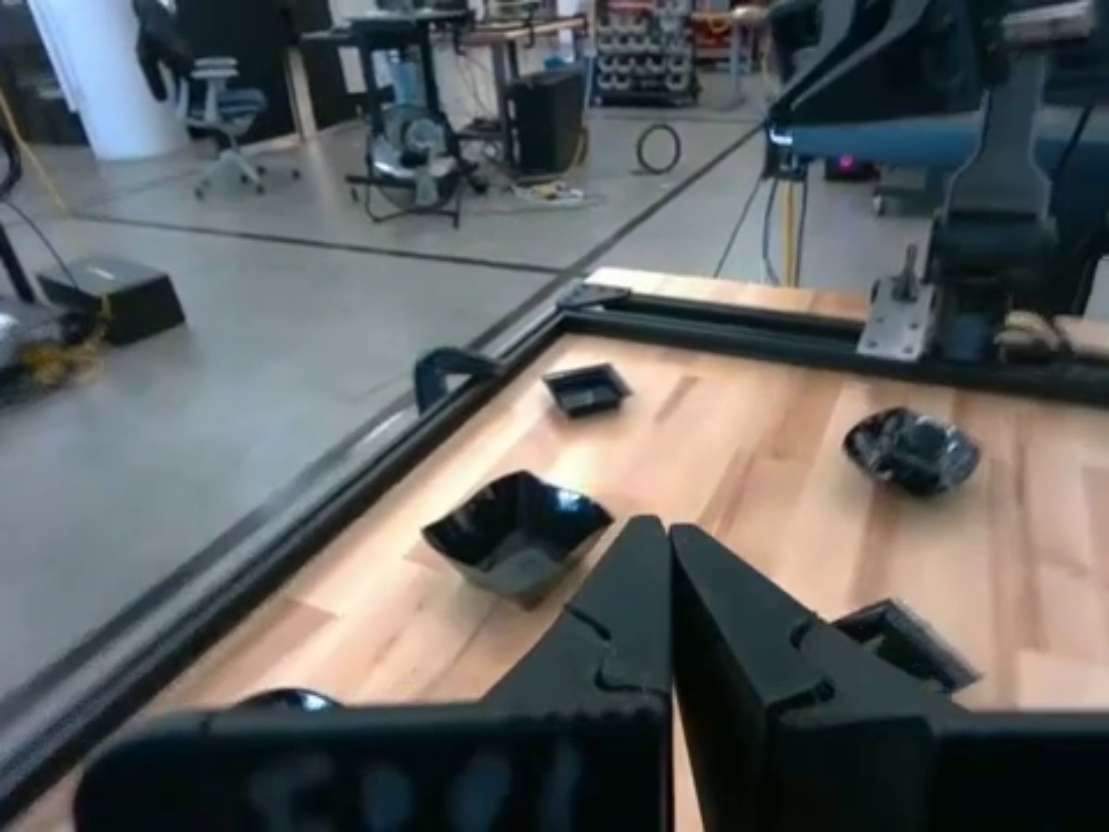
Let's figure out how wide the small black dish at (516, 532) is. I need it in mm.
~76 millimeters
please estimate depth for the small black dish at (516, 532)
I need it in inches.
~18.3 inches
